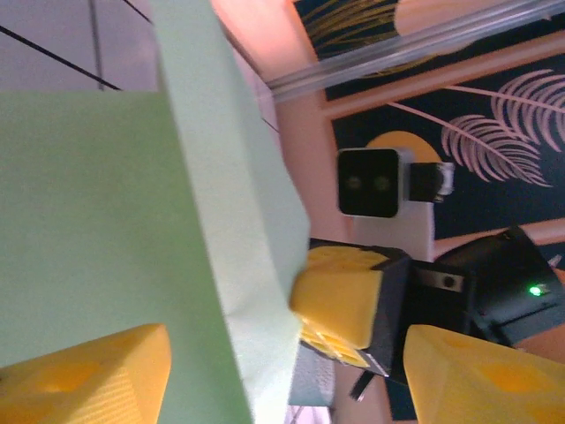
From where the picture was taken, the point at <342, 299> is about 0.142 meters away.
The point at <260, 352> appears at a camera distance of 0.134 meters.
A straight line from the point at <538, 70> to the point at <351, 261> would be 0.774 meters long.
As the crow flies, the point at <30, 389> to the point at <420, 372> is 0.082 meters.
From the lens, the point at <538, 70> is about 0.687 meters away.
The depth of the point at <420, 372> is 0.084 meters.
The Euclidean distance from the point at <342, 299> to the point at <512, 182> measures 0.706 meters.
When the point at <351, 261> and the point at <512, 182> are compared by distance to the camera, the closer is the point at <351, 261>.
